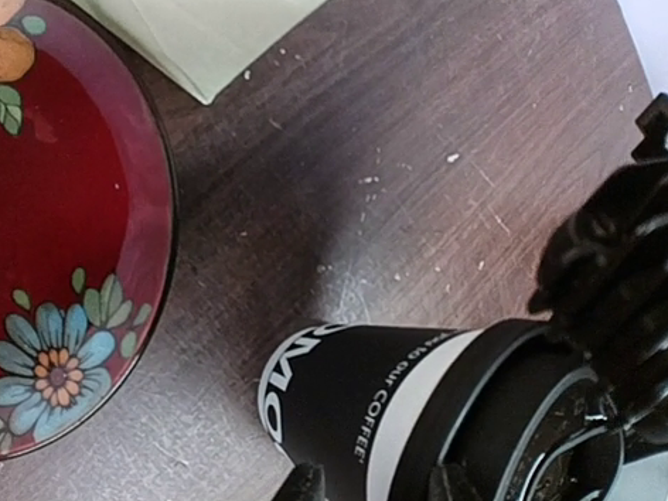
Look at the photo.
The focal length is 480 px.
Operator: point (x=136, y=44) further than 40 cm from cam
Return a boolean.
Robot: False
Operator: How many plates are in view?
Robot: There is one plate.
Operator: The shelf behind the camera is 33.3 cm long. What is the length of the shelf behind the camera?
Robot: 33.3 cm
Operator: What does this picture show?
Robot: A dark red plate with painted flowers and a black and white coffee cup sit on a brown wood-grain table, with black gripper parts at the edge of the view.
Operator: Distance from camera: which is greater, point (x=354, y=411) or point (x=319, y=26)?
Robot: Point (x=319, y=26).
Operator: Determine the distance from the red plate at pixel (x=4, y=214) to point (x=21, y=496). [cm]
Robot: 10 cm.
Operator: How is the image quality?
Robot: The photo is somewhat grainy and soft, but the main objects are easy to make out.
